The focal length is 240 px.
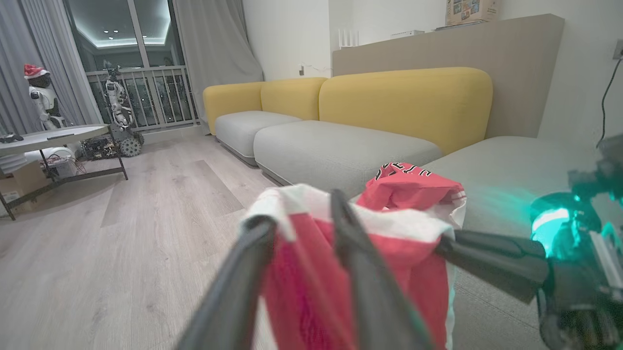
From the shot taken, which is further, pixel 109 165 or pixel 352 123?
pixel 109 165

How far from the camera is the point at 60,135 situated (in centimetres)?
149.2

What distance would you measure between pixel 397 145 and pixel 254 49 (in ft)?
10.732

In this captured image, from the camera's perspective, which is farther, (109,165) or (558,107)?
(109,165)

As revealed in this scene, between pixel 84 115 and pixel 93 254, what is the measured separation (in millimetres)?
2749

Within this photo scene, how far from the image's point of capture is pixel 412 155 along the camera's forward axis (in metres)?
1.024

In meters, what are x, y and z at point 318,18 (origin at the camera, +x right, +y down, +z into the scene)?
(0.087, -1.449, 2.302)

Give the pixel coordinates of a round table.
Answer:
(48, 135)

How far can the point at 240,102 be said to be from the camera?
2.916m

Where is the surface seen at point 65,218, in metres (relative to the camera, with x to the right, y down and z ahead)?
(-1.514, 0.320, 1.411)

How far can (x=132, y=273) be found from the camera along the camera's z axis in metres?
0.938

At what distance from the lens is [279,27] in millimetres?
2892

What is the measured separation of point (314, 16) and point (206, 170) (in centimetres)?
182.2

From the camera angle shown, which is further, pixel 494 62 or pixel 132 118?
pixel 132 118

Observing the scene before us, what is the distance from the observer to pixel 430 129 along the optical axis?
4.048 ft

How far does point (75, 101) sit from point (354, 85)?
3.329 m

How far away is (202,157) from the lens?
2459mm

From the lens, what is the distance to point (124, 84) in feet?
10.293
